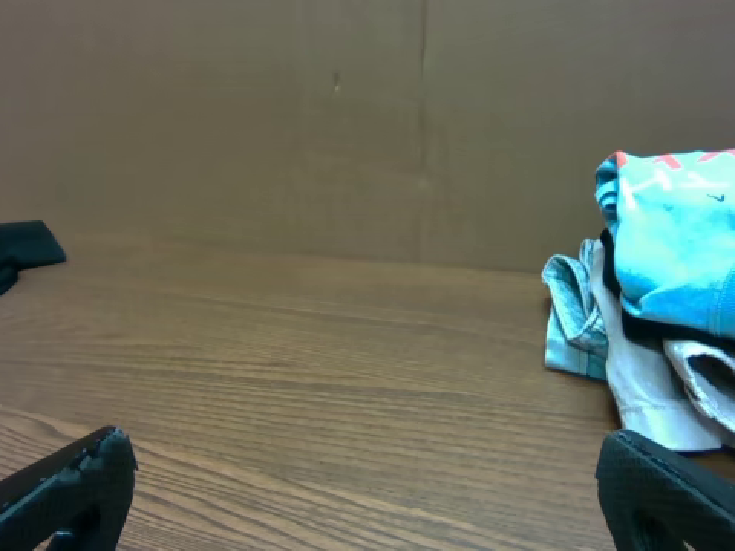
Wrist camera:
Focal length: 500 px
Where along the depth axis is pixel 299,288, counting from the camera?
It's about 590 mm away.
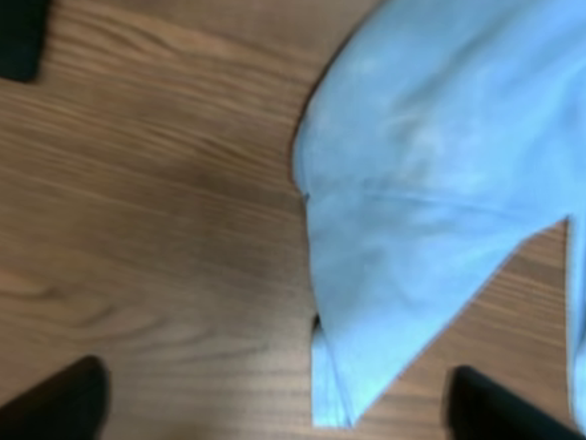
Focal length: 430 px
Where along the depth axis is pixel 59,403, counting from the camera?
It's about 73 mm away.
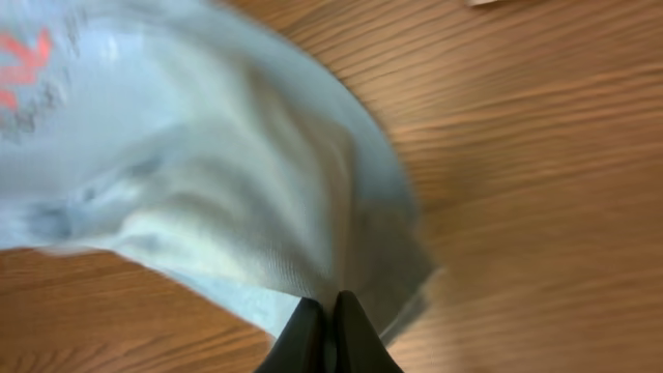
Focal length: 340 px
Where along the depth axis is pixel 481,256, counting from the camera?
It's about 296 mm away.
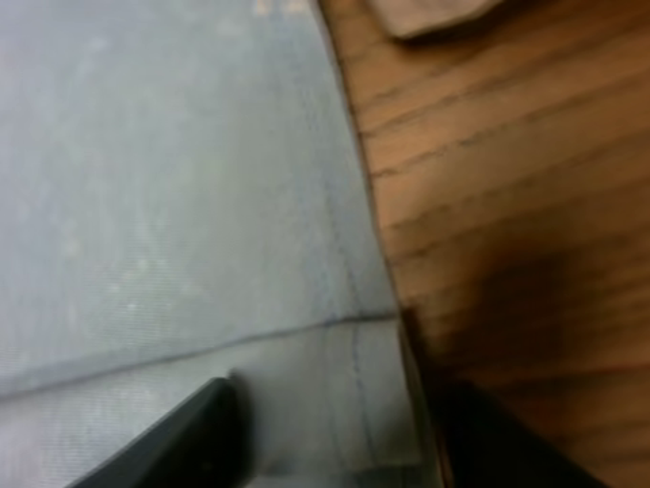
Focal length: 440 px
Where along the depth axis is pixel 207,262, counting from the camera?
It's about 115 mm away.
